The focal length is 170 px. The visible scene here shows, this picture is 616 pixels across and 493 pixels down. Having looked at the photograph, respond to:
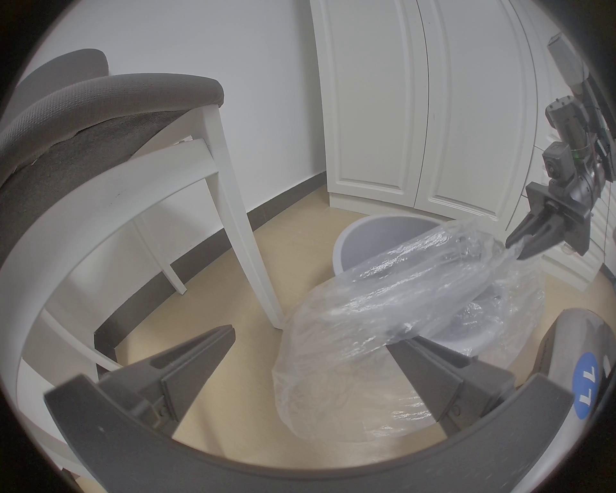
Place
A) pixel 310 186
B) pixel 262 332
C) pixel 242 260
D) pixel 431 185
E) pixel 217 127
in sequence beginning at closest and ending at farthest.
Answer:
1. pixel 217 127
2. pixel 242 260
3. pixel 262 332
4. pixel 431 185
5. pixel 310 186

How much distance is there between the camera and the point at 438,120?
36.4cm

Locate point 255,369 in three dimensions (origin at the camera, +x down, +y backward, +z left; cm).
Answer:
(25.7, -29.2, 11.0)

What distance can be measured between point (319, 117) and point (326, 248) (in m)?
0.866

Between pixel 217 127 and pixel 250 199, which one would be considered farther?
pixel 250 199

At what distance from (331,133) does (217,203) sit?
0.630 metres

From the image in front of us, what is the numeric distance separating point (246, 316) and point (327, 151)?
699 mm

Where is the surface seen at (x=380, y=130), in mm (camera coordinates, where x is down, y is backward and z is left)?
(-425, -497, -264)

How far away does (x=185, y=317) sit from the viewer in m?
0.396

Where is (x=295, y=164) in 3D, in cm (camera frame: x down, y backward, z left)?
(-45.1, -84.3, 6.4)

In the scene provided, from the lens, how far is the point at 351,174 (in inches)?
26.38

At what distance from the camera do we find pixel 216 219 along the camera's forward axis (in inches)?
22.17

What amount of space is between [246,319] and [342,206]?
0.656m

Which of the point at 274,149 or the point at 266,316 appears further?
the point at 274,149

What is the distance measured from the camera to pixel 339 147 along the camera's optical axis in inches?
24.51

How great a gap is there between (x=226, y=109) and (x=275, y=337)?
2.378 feet

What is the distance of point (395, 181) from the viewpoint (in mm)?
580

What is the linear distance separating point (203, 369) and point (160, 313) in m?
0.566

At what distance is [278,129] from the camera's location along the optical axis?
2.168ft

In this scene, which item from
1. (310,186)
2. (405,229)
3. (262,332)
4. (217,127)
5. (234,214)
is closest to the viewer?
(217,127)

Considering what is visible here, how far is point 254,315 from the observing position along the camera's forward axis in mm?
398

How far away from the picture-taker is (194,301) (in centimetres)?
44.2

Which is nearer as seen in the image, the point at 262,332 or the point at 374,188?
the point at 262,332
